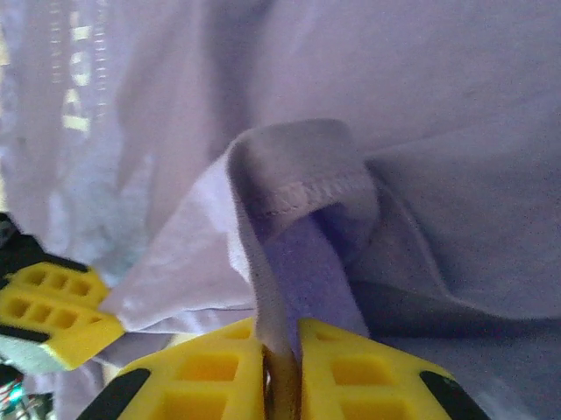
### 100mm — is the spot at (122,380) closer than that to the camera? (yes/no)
Yes

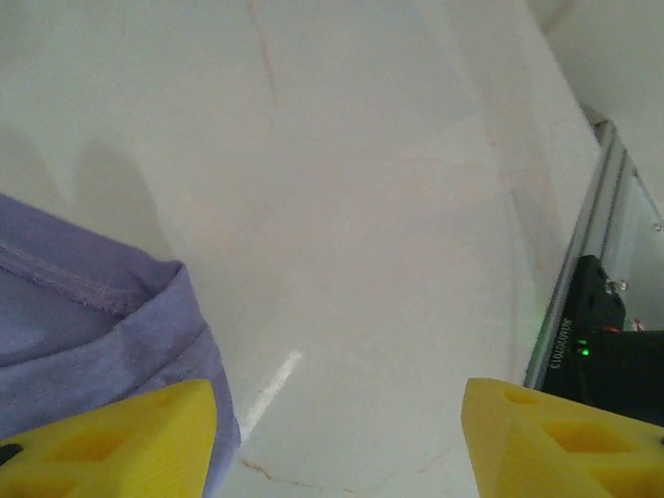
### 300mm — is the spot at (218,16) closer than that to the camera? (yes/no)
Yes

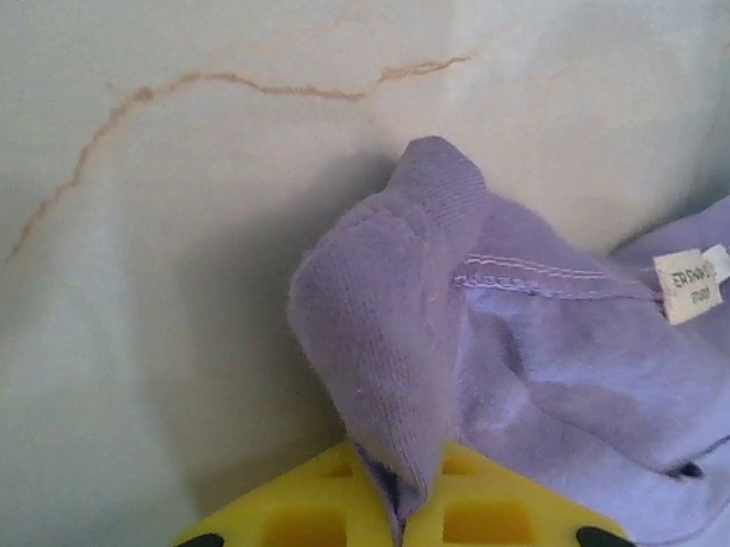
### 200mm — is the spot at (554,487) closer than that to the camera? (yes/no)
Yes

